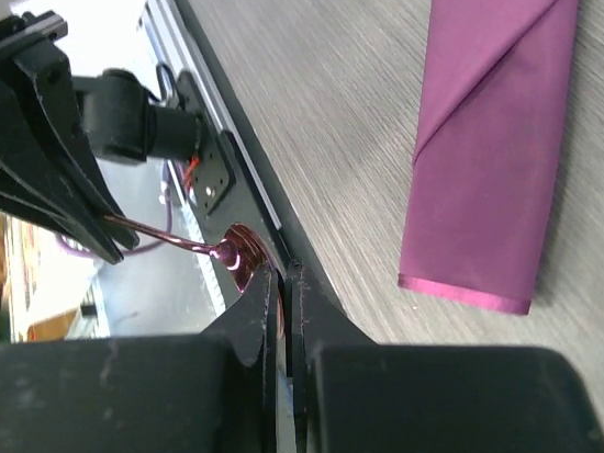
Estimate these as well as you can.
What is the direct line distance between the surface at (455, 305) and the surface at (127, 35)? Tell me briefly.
Around 69.5 cm.

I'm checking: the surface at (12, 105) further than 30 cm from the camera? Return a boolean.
False

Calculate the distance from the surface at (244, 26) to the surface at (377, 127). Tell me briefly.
Close to 23.2 cm.

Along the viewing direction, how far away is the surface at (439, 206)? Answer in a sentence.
It's 25.8 cm away.

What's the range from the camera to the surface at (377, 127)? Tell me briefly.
About 32.5 cm from the camera.

